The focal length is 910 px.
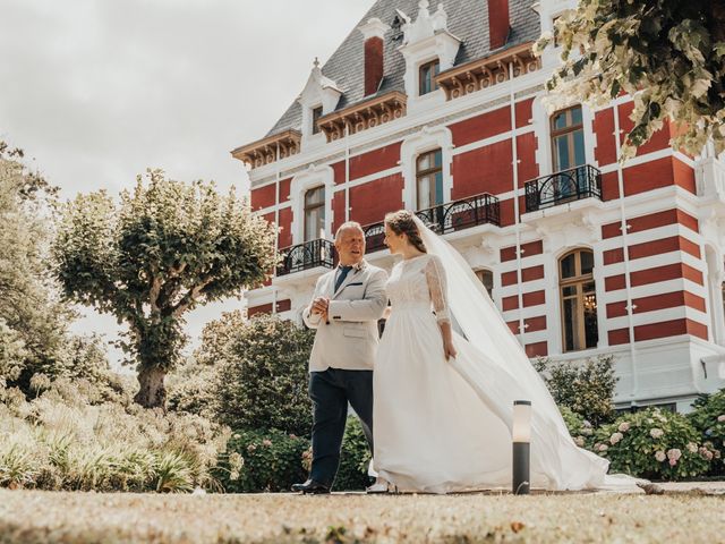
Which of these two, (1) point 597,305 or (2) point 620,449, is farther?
(1) point 597,305

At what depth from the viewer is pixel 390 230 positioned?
25.0 ft

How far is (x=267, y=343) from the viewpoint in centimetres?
2028

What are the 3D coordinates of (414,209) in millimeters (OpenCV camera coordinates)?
(1378, -1681, 24375)

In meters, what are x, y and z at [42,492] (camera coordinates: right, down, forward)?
(-1.88, 1.30, 5.36)

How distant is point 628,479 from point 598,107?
11.3 ft

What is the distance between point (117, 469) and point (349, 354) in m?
3.36

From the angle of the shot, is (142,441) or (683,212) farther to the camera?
(683,212)

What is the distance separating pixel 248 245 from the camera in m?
20.4

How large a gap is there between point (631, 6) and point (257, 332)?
14716 millimetres

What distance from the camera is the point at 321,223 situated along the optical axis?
26891 mm

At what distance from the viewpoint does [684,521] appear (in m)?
4.25

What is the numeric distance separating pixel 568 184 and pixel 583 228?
108cm

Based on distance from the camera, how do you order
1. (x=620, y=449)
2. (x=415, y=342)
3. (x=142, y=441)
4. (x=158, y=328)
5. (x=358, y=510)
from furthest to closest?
1. (x=158, y=328)
2. (x=620, y=449)
3. (x=142, y=441)
4. (x=415, y=342)
5. (x=358, y=510)

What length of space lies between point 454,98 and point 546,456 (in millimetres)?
17794

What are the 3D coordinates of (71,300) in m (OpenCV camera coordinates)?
(-6.27, 0.62, 19.66)

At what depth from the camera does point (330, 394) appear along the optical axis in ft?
23.5

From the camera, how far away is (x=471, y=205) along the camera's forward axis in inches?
894

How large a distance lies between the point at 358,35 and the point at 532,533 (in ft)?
90.8

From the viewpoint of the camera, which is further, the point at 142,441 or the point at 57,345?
the point at 57,345

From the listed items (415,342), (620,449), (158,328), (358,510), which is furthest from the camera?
(158,328)

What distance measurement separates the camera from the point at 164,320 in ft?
63.2

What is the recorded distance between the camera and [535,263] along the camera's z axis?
2153cm
